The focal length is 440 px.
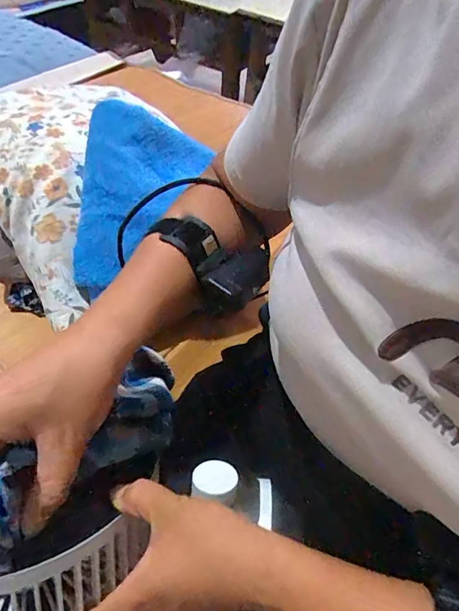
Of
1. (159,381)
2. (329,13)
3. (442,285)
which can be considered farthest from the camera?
(159,381)

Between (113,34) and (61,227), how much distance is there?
2.094m

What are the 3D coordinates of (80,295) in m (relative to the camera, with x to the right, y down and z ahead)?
(-0.184, -0.012, 0.544)

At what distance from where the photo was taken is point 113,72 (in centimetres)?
113.5

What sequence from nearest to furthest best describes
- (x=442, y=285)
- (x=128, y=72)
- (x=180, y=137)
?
1. (x=442, y=285)
2. (x=180, y=137)
3. (x=128, y=72)

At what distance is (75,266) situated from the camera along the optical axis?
0.529 m

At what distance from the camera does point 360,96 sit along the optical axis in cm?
21.7

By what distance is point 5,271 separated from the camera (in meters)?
0.601

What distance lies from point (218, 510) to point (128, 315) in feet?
0.471

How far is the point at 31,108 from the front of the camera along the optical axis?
65.4 cm

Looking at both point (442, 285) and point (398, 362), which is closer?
point (442, 285)

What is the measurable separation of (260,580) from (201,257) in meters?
0.224

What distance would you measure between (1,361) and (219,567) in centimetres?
42.6

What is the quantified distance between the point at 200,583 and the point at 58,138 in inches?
22.35

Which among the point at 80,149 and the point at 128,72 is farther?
the point at 128,72

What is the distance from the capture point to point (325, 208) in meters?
0.248

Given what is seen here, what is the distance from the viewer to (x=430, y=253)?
0.653 feet

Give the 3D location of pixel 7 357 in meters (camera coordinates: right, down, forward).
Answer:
(-0.288, 0.067, 0.569)

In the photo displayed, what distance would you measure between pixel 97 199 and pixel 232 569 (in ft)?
1.376

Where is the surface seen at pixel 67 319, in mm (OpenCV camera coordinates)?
(-194, 17, 524)

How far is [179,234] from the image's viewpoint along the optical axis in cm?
35.0

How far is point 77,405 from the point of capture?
266 millimetres

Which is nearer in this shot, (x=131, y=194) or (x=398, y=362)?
(x=398, y=362)
